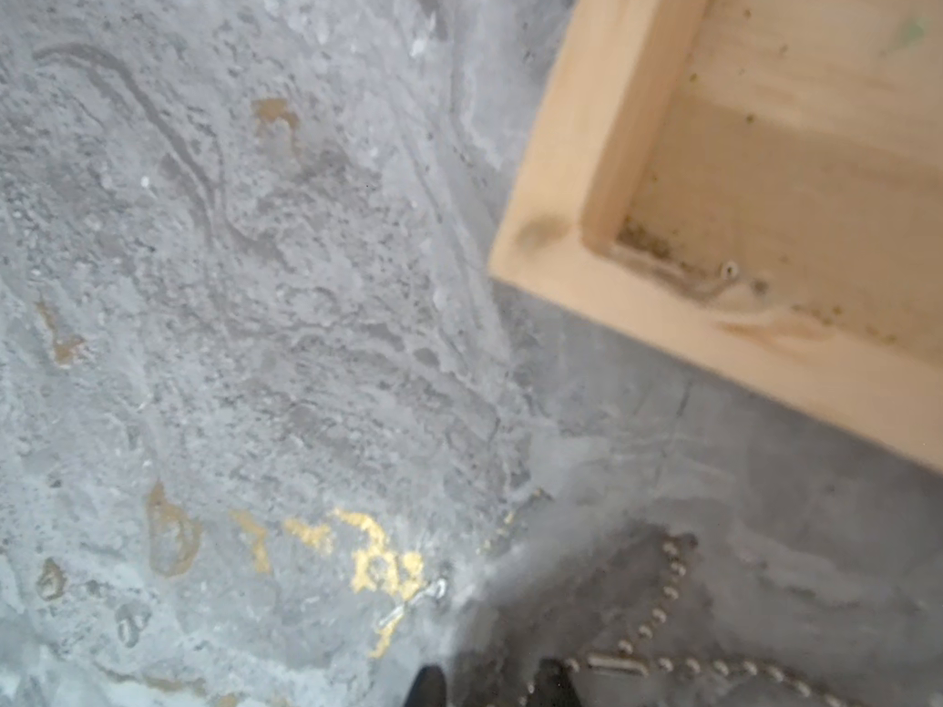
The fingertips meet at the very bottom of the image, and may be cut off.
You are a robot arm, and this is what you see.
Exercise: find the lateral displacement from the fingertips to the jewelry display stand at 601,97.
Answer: Right 9 millimeters
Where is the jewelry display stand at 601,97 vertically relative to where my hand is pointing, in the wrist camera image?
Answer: Up 82 millimeters
